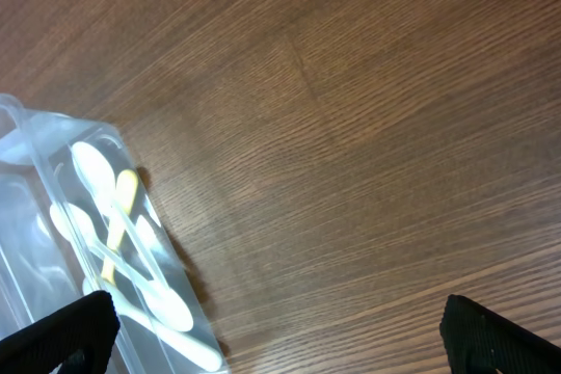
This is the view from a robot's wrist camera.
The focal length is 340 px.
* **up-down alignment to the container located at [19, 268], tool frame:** Down: 17.5 cm.
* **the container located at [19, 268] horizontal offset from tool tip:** Left: 30.0 cm.
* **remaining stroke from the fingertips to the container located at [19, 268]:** 23.6 cm.
